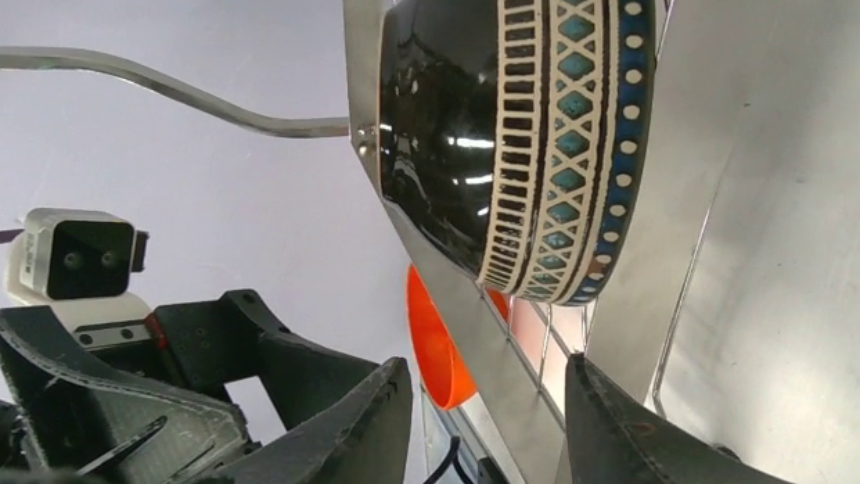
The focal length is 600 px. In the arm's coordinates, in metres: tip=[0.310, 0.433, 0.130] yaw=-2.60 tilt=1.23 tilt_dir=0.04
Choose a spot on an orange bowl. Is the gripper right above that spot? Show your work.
Orange bowl: pixel (436, 365)
Spot straight below the gripper: (828, 296)
Offset right in the picture ~ -0.269 m
Offset up in the picture ~ -0.158 m
Picture right, in the arm's axes = (cos(yaw), sin(yaw)) = (cos(-2.60), sin(-2.60)) = (-0.857, -0.516)
Picture up, in the arm's axes = (-sin(yaw), cos(yaw)) = (0.516, -0.857)
Move = offset right * picture right + offset up * picture up = -0.269 * (-0.857, -0.516) + (-0.158) * (0.516, -0.857) = (0.149, 0.274) m
New position = tip + move = (0.310, 0.433) + (0.149, 0.274) = (0.459, 0.707) m
Distance to move = sqrt(0.149**2 + 0.274**2) = 0.312 m
Lined up (within 0.02 m)? 0.312 >= 0.02, so no
